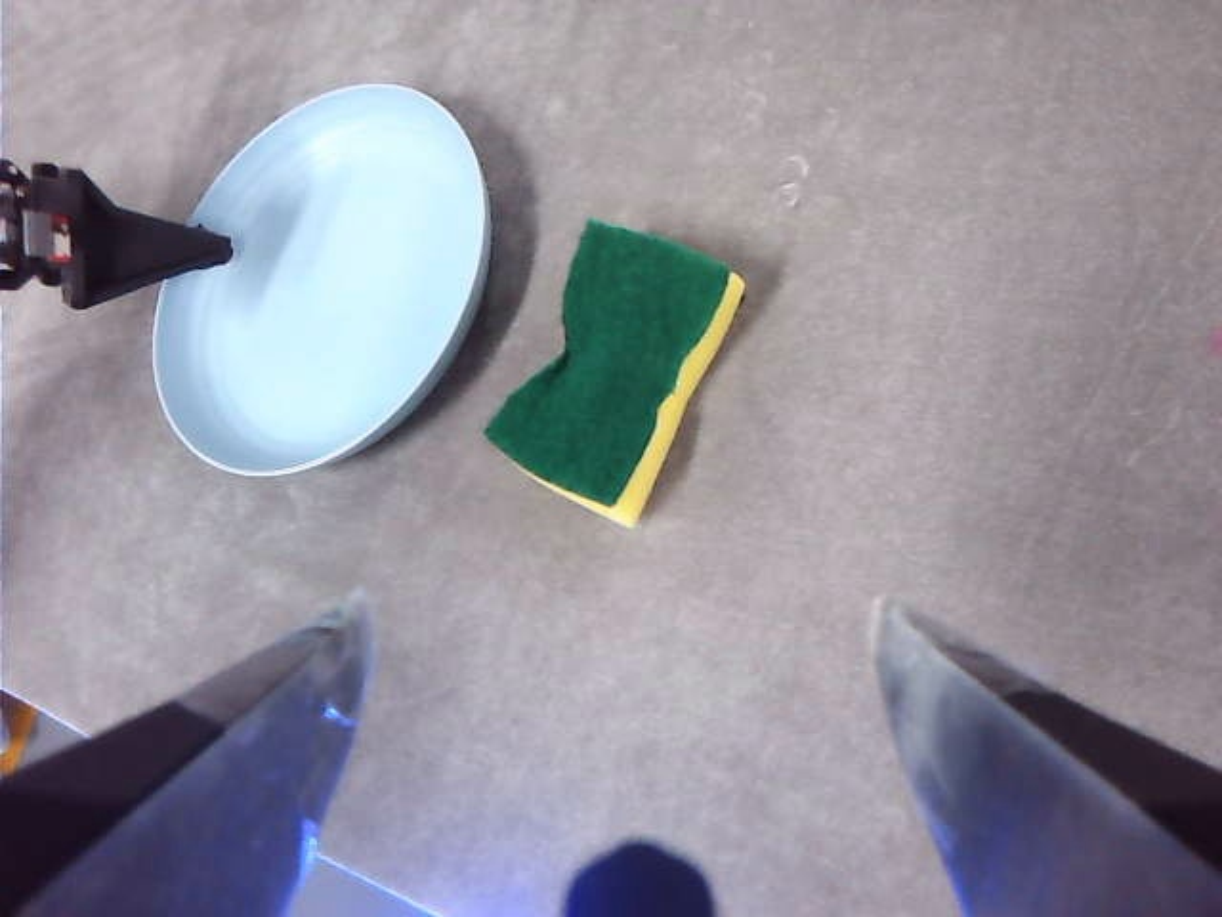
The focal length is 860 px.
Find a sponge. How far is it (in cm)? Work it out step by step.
Location: (587, 428)
Edge pixels: (554, 489), (676, 243)
Size in the image = √((676 − 554)² + (489 − 243)²) = 275 px
Real size ≈ 10.1 cm
Depth = focal length × real size ÷ size in the image = 860 × 10.1 ÷ 275 = 31.6 cm
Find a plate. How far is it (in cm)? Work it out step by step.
Location: (298, 348)
Edge pixels: (230, 471), (419, 93)
Size in the image = √((419 − 230)² + (471 − 93)²) = 423 px
Real size ≈ 19.9 cm
Depth = focal length × real size ÷ size in the image = 860 × 19.9 ÷ 423 = 40.5 cm
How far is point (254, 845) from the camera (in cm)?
7.7
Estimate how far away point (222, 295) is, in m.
0.46
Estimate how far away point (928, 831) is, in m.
0.09
